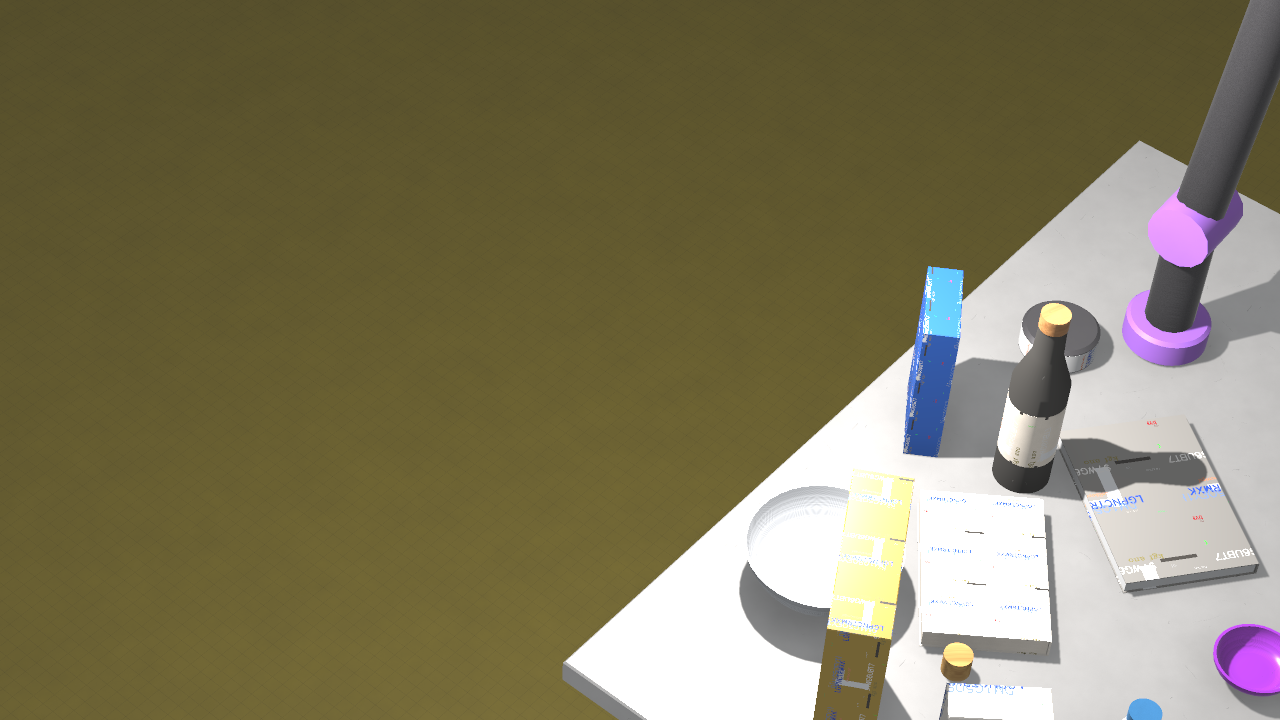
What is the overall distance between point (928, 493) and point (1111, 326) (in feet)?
1.167

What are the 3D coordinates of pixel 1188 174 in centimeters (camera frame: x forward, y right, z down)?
(260.8, 56.3, -19.0)

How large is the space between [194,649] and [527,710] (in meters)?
0.459

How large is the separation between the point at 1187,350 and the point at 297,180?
5.850 feet

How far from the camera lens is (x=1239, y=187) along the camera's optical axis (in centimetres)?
416.9

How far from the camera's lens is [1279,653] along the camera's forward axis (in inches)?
97.44

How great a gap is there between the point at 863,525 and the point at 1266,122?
91.08 inches

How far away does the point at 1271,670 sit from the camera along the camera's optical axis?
97.14 inches

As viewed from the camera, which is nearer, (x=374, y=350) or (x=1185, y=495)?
(x=1185, y=495)

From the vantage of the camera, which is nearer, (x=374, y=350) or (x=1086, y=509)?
(x=1086, y=509)

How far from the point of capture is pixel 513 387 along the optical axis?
378.3 cm

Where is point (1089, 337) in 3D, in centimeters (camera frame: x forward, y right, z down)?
(273.4, 48.3, -2.4)

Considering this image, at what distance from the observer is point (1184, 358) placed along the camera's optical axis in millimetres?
2748

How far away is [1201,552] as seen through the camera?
8.378 feet

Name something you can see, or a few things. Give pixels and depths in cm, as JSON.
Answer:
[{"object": "book", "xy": [983, 573], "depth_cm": 251.3}, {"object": "box", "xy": [933, 361], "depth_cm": 255.0}]

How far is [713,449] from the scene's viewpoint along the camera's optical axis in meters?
3.713

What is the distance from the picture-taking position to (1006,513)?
2.569m

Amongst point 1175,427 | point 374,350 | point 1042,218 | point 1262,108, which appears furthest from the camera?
point 1042,218
